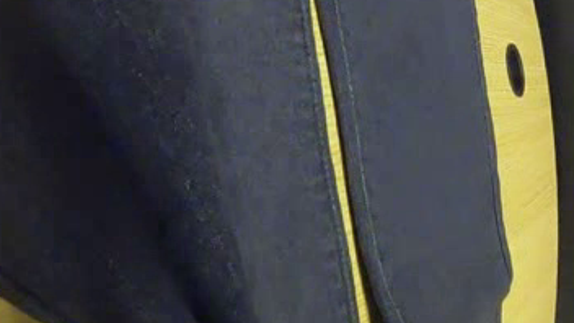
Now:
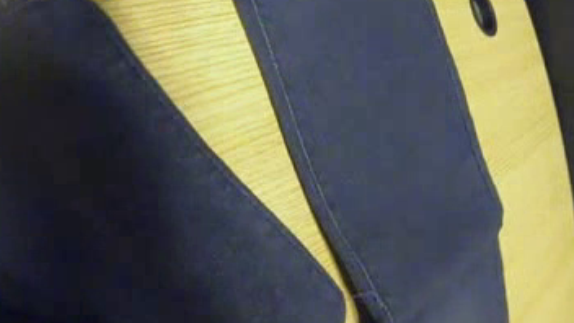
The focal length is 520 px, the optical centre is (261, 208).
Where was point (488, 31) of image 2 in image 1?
[516, 91]
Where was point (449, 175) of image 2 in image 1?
[473, 232]
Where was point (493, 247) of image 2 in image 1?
[496, 312]
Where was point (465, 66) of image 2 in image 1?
[498, 121]
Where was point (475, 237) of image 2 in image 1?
[485, 299]
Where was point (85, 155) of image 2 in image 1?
[133, 150]
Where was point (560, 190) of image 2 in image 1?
[549, 257]
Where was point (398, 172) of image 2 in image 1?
[434, 222]
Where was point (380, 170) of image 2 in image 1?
[420, 218]
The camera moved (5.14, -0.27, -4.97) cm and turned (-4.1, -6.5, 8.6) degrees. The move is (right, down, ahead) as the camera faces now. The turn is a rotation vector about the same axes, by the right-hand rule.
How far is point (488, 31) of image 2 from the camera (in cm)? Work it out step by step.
Same point in image 1: (516, 91)
Lens distortion: too large to triangulate
Depth by eye ≈ 50.0 cm
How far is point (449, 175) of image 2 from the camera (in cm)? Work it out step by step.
Same point in image 1: (473, 232)
Lens distortion: too large to triangulate
Depth by eye ≈ 41.2 cm
